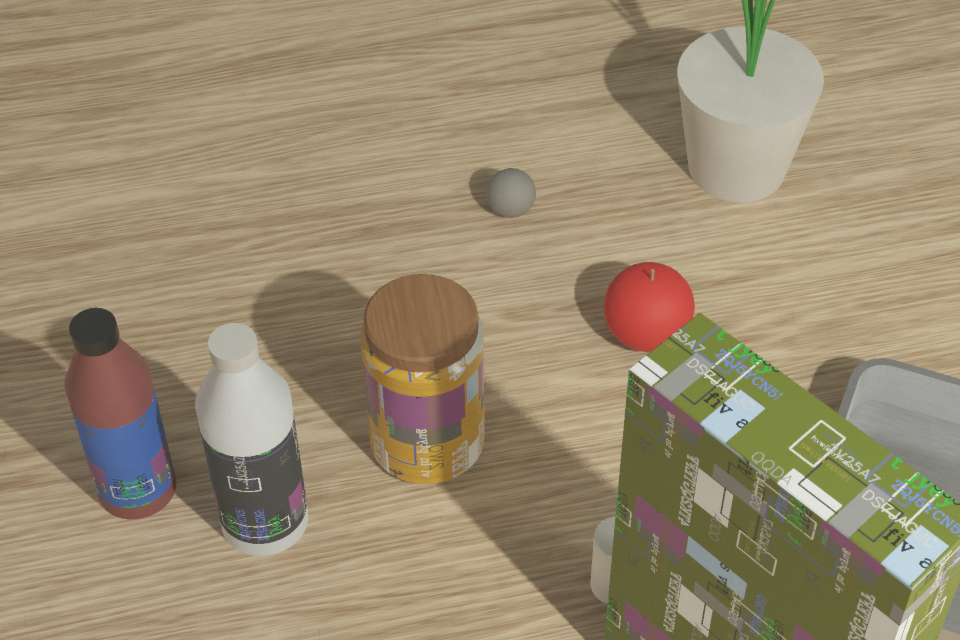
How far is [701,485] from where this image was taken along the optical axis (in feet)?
3.13

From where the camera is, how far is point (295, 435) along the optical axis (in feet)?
3.86

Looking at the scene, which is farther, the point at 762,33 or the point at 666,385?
the point at 762,33

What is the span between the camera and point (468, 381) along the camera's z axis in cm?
119.8

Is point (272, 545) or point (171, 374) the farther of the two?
point (171, 374)

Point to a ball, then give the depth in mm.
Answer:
(511, 192), 1409 mm

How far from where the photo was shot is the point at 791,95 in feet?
4.53

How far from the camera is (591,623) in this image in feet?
3.94

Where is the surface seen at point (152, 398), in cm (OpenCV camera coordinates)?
(-21.9, 5.2, 118.8)

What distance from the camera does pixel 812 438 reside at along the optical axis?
2.994 feet

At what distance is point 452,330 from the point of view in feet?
3.87

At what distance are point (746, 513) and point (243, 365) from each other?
339 mm

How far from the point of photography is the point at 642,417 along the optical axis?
0.96 meters

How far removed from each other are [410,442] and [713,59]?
16.22 inches

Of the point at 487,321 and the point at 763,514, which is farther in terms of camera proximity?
the point at 487,321

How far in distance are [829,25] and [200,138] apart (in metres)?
0.56

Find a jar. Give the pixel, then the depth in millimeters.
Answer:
[424, 378], 1176 millimeters

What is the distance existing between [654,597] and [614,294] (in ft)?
1.01

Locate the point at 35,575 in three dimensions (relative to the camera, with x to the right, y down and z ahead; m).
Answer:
(-0.306, 0.176, 1.227)
